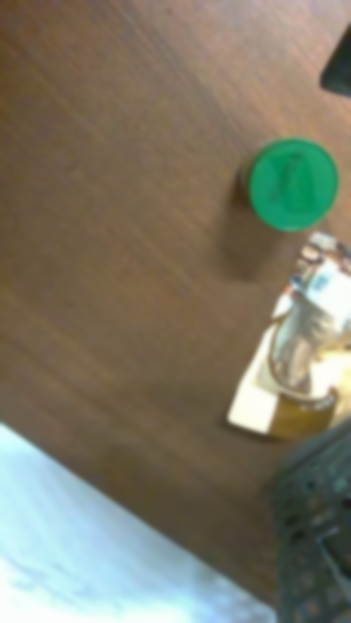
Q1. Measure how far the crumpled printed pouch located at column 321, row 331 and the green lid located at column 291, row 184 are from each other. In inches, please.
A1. 6.0

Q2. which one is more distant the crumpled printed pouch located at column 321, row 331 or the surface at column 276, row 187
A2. crumpled printed pouch located at column 321, row 331

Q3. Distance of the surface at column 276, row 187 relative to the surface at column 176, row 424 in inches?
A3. 11.9

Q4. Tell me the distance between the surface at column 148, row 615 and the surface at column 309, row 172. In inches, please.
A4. 19.2

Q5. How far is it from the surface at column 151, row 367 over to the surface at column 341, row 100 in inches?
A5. 12.5

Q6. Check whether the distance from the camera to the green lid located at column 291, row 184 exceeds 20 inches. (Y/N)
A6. N

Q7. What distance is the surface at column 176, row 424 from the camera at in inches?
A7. 19.3

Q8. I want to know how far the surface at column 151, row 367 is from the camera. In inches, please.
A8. 18.2

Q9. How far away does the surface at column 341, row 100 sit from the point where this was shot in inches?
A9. 13.8

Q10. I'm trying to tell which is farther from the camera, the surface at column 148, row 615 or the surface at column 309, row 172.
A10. surface at column 148, row 615

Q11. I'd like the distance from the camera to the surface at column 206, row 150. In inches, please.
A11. 14.6

